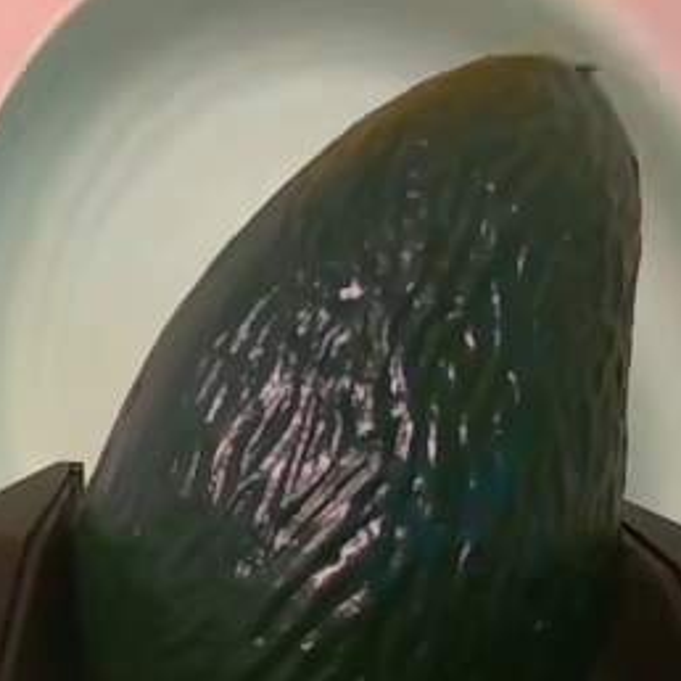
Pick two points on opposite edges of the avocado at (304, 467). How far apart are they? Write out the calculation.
Physical size ≈ 5.1 cm
Endpoints: (101, 454), (620, 489)
Size in the image = sqrt((620 - 101)^2 + (489 - 454)^2) = 520 px
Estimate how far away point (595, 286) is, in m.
0.099
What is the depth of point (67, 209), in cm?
22.5
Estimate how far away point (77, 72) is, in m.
0.210
